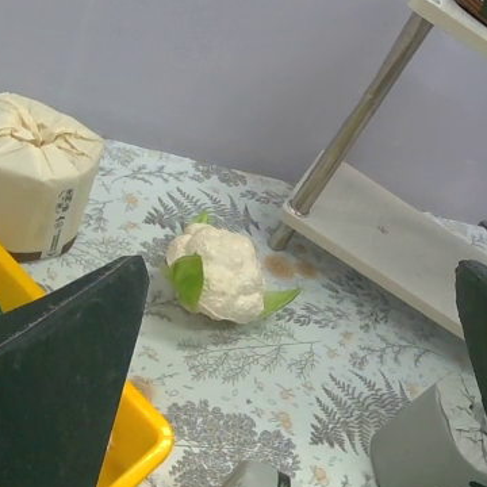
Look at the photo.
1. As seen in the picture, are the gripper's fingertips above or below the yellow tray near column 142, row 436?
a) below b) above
b
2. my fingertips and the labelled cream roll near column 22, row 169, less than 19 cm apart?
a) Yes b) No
b
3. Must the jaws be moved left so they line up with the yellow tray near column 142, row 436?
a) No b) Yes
b
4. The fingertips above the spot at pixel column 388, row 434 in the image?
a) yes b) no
a
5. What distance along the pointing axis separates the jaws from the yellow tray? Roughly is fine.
3 cm
